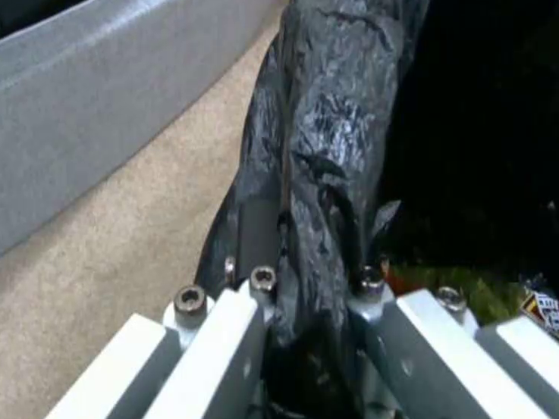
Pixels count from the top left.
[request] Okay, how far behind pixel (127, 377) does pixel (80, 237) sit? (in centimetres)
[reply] 39 cm
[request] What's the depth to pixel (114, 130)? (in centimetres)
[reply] 48 cm
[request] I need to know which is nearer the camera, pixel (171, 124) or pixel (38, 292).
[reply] pixel (38, 292)
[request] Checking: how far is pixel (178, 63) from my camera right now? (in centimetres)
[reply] 52 cm
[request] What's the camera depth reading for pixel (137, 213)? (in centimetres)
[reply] 49 cm
